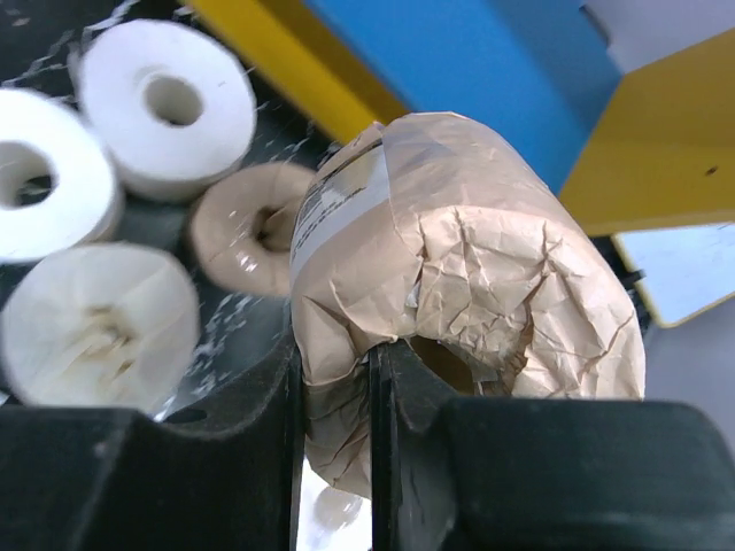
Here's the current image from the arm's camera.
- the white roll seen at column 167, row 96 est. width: 11 centimeters
